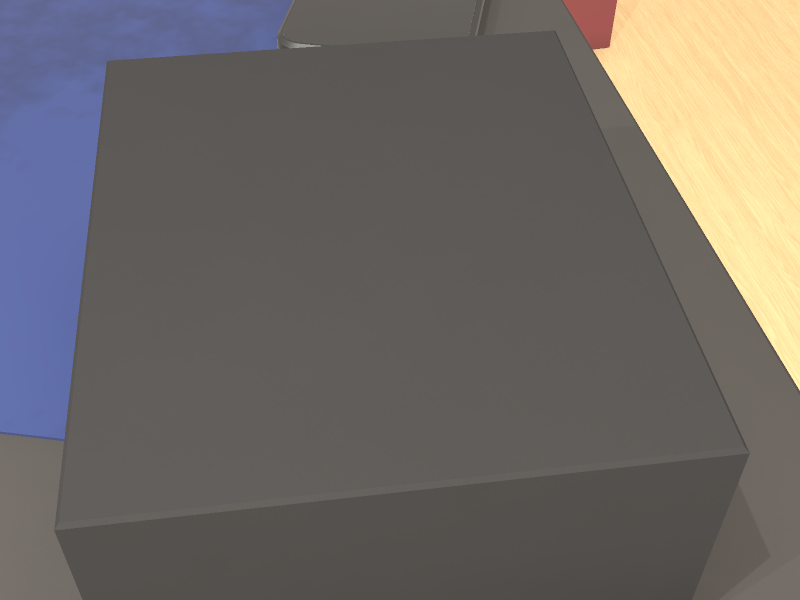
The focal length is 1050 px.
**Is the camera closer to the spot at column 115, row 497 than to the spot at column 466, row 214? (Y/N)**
Y

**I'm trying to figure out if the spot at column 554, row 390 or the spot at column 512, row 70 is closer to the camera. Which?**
spot at column 554, row 390

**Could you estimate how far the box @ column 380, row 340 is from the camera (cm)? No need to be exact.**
19

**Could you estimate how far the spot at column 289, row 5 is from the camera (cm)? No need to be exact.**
39

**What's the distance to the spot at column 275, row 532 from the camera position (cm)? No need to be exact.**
17

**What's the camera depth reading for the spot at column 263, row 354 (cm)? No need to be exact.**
19

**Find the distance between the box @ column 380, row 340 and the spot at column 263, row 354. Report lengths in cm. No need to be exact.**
2

